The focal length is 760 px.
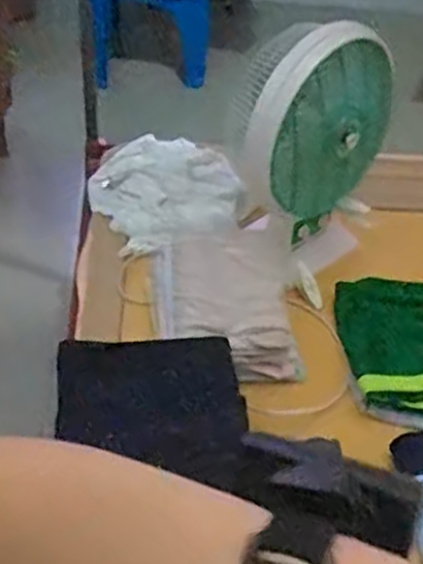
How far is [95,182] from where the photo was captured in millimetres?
1435

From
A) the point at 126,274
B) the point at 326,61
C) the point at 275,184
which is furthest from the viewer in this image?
the point at 126,274

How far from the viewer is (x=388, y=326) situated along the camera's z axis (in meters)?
1.160

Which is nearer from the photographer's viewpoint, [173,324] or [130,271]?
[173,324]

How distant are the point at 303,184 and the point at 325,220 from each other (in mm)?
108

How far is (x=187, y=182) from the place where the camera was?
1.376m

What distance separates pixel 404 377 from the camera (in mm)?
1107

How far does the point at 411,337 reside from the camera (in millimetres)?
1146

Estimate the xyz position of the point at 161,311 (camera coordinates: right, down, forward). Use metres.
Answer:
(-0.074, 0.044, 1.129)

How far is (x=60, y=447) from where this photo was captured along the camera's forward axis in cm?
27.7

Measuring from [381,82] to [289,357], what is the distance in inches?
17.14

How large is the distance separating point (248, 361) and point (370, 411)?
0.187 meters

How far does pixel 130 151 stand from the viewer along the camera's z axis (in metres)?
1.455

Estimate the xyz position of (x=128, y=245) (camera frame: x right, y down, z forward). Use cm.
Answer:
(-14.0, -6.2, 128.6)

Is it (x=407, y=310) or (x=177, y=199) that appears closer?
(x=407, y=310)

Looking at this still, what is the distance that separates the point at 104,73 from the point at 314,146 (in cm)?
180.6

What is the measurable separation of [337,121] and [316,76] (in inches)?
3.42

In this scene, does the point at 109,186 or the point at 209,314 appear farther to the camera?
the point at 109,186

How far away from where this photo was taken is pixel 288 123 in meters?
1.107

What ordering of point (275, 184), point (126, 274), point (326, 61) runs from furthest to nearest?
point (126, 274) → point (275, 184) → point (326, 61)

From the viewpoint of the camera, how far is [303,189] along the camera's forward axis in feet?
3.960

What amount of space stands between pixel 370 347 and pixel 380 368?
3.6cm

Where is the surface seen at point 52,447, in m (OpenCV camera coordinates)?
(-0.058, 0.060, 0.275)
